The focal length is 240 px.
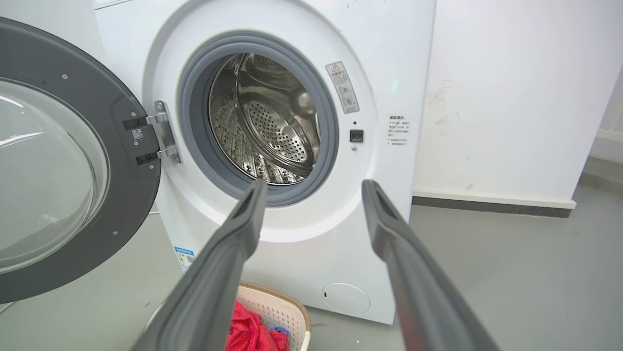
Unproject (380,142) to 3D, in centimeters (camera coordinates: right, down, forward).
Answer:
(11.2, -4.8, 37.8)

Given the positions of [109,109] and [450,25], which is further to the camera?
[450,25]

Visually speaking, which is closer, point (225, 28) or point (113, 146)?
point (225, 28)

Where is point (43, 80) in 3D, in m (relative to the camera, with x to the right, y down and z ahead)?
(-0.419, -0.146, 0.357)

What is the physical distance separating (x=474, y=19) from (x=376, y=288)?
837mm

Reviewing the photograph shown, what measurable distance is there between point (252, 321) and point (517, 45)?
41.79 inches

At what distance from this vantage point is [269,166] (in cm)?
82.3

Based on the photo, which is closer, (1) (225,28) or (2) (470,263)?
(1) (225,28)

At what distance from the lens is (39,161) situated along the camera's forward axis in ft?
1.22

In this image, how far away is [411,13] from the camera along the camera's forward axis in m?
0.30

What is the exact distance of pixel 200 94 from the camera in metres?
0.50

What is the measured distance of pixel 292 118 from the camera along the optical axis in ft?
2.69

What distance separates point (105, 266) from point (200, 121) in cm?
71.4

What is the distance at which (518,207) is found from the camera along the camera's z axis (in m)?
0.91

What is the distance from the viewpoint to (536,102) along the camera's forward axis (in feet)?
2.49

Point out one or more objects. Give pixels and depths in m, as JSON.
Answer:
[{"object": "white wall", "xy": [511, 98], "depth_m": 0.776}, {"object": "steel drum", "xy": [273, 121], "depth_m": 0.837}]

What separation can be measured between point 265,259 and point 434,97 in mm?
777

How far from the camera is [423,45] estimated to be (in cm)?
30.9
